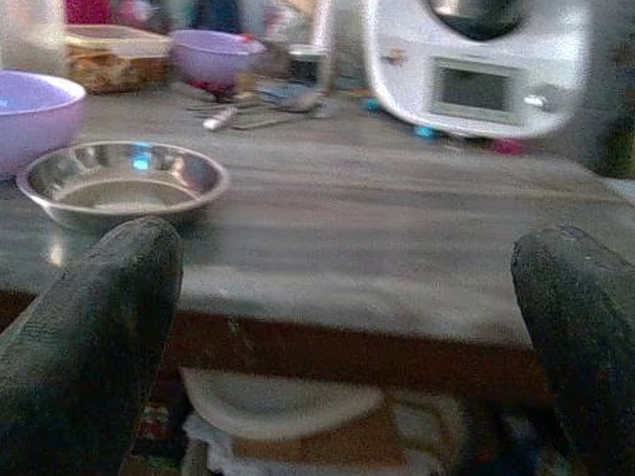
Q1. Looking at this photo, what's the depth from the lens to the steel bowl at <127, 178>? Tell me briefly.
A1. That's 38.1 cm.

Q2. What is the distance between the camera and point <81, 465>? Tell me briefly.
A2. It's about 6.4 cm away.

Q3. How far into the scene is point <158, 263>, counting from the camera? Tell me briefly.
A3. Estimated at 8.6 cm.

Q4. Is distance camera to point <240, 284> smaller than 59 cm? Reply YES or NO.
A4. YES

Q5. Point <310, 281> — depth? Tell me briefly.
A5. Its depth is about 32.2 cm.

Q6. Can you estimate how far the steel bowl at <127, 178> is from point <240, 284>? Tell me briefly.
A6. It comes to 13.9 cm.

